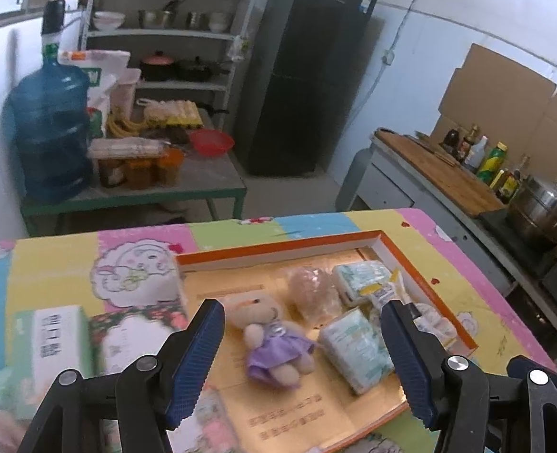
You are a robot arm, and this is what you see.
Could you estimate how far the point at 257,428 is from the camera? Answer: 20.3 centimeters.
What is the distance between the camera and the point at 486,243? Answer: 77.6 centimeters.
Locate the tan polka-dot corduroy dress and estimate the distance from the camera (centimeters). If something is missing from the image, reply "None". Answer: None
Point to an orange-rimmed shallow box. If something is missing from the image, reply "None". Answer: 303,409
